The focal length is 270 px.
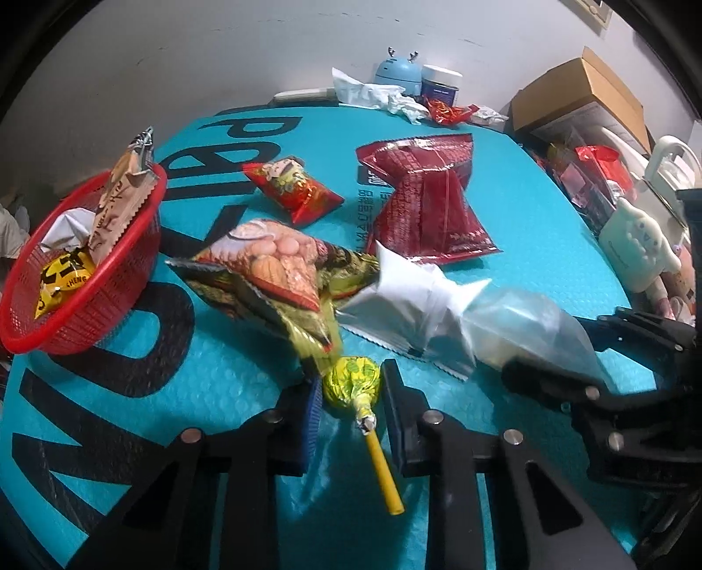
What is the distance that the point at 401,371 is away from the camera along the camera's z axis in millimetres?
132

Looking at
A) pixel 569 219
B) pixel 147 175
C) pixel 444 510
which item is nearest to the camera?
pixel 444 510

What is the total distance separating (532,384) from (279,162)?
0.209 metres

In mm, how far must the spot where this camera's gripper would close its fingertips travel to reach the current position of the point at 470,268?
112

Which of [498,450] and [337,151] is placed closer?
[498,450]

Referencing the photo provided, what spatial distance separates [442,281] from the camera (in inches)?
4.70

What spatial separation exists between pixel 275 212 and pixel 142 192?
0.107m

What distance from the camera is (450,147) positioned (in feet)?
0.501

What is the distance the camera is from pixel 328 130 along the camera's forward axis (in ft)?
0.990

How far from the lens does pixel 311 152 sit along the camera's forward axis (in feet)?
0.862

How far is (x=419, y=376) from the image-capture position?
13.1 cm

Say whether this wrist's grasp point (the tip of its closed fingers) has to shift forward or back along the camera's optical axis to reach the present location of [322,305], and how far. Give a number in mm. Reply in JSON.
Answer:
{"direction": "back", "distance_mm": 35}

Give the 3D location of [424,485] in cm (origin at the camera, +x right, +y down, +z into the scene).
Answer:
(3.4, 8.6, 9.8)

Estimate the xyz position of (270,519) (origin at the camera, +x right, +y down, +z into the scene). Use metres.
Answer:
(-0.018, 0.050, 0.043)

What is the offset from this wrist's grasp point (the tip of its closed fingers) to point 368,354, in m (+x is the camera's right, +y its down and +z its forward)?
(0.010, -0.005, 0.006)

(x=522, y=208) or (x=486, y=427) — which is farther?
(x=522, y=208)

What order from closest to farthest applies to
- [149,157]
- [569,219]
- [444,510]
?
[444,510]
[149,157]
[569,219]

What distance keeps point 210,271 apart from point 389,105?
0.397 metres

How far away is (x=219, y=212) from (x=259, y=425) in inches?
7.20

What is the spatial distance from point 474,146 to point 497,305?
1.036ft

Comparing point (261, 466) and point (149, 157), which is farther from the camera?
point (149, 157)

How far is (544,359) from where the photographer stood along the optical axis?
0.310 ft

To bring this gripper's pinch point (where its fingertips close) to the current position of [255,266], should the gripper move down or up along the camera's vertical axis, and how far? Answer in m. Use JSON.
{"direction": "up", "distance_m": 0.046}

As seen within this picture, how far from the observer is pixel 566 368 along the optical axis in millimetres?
88

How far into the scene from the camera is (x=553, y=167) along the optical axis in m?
0.314

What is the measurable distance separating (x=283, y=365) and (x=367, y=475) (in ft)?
0.222

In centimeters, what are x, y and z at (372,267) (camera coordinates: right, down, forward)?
(1.2, -1.6, 14.3)
